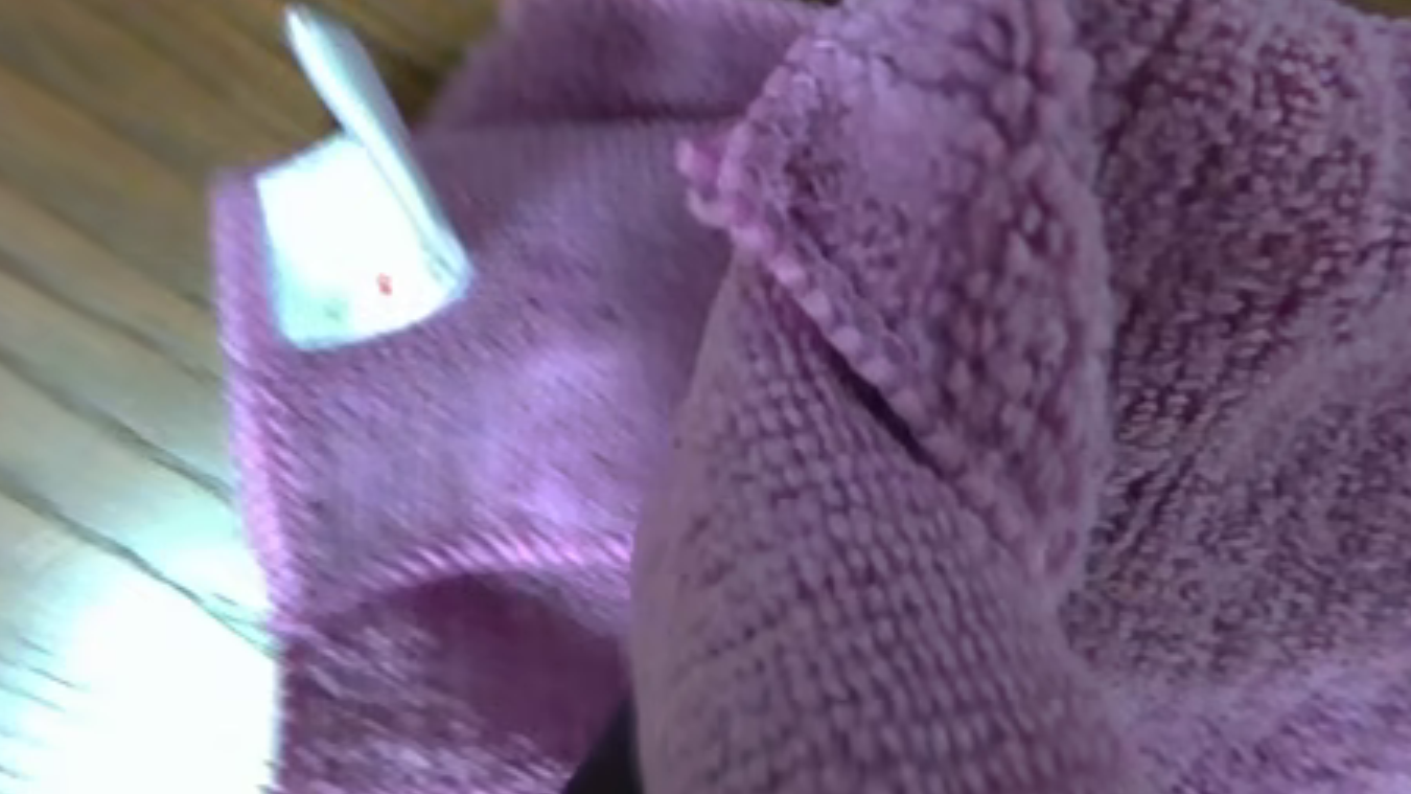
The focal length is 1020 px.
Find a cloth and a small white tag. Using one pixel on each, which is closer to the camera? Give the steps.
Cloth: at (1077, 472), depth ≈ 7.7 cm
Small white tag: at (359, 280), depth ≈ 11.9 cm
Depths: 7.7 < 11.9
Closer to the camera: cloth
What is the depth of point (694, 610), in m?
0.067
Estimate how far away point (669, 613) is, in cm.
6.9
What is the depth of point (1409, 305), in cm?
9.7
